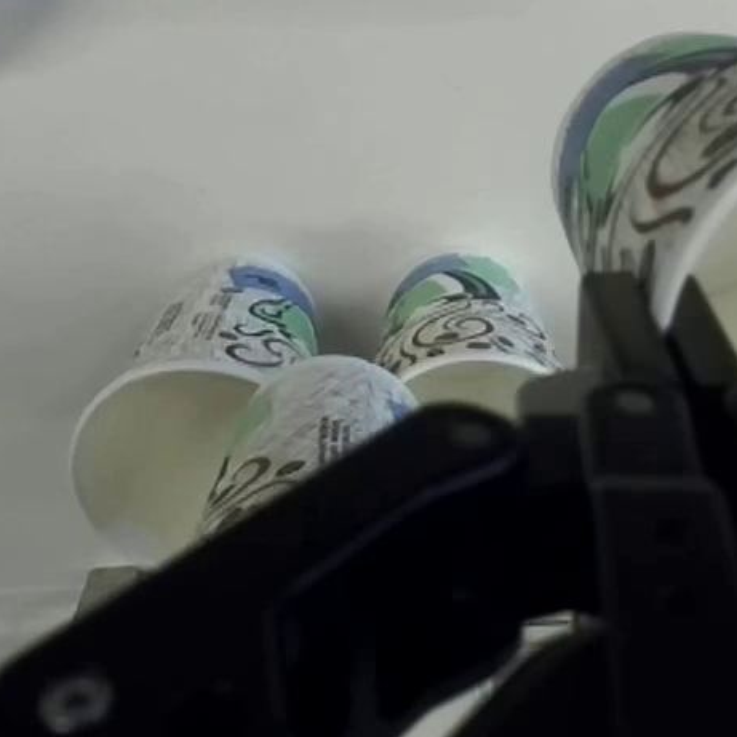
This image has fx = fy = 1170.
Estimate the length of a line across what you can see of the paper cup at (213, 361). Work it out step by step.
Actual size ≈ 12.3 cm
Edge pixels: (98, 532), (278, 266)
Apparent size = √((278 − 98)² + (532 − 266)²) = 321 px
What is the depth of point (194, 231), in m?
0.483
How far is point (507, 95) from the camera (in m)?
0.462
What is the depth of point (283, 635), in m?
0.094
